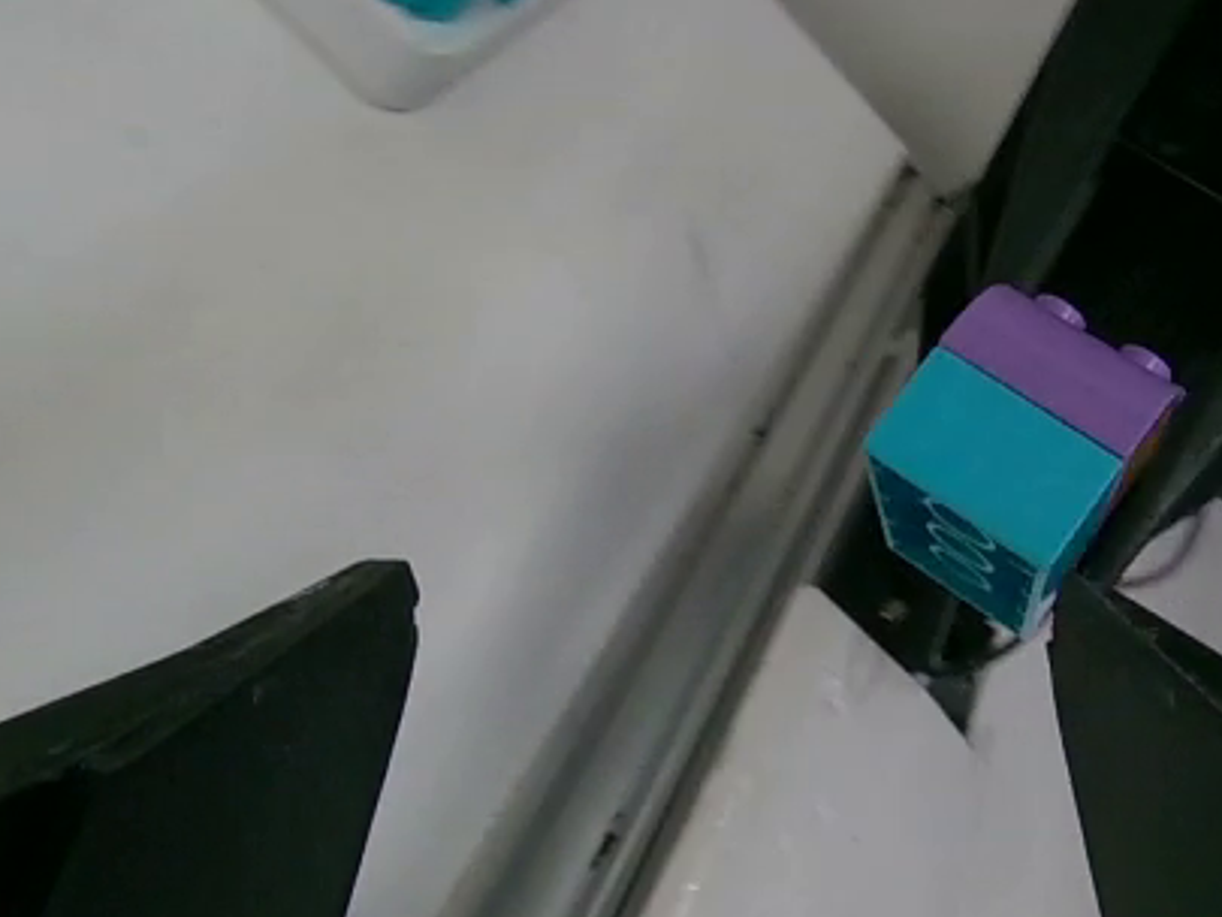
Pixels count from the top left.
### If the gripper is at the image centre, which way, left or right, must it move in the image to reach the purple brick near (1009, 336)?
right

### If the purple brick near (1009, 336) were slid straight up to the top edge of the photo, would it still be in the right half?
yes

